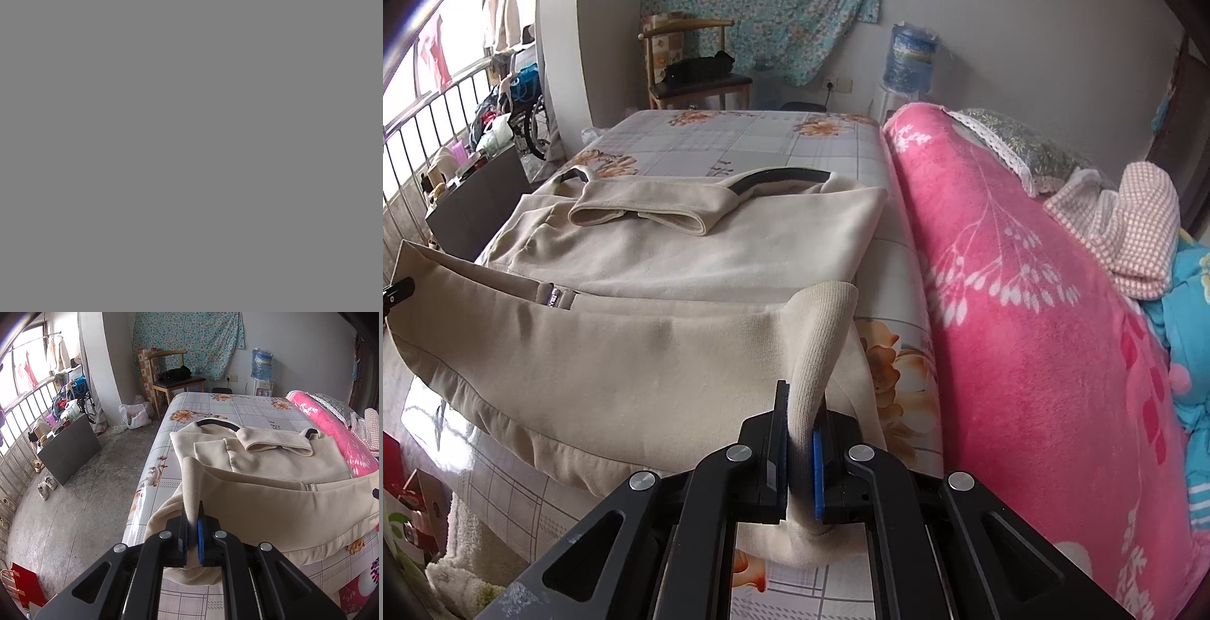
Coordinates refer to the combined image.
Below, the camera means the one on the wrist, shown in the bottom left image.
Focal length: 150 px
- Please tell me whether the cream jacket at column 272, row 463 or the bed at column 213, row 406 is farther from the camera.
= bed
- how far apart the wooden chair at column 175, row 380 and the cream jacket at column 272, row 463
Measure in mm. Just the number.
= 1134
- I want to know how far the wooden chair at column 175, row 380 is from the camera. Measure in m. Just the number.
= 1.063
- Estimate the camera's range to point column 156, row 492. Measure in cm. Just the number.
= 25.3
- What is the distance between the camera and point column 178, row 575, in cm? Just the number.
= 10.2
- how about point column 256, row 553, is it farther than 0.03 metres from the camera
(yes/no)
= Yes.
